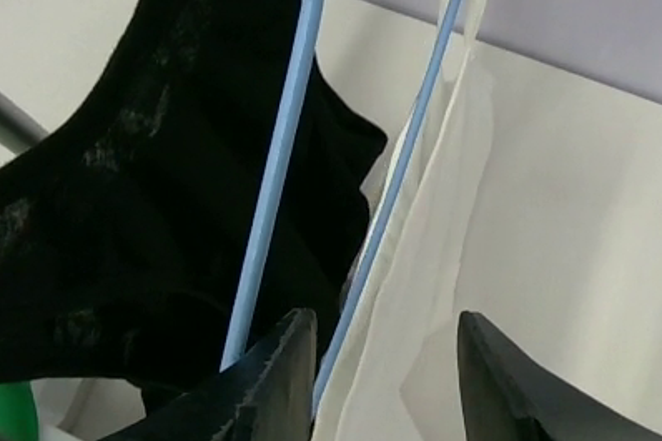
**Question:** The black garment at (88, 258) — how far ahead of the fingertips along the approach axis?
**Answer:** Approx. 9.0 centimetres.

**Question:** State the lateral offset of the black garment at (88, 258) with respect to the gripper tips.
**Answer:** Left: 12.7 centimetres.

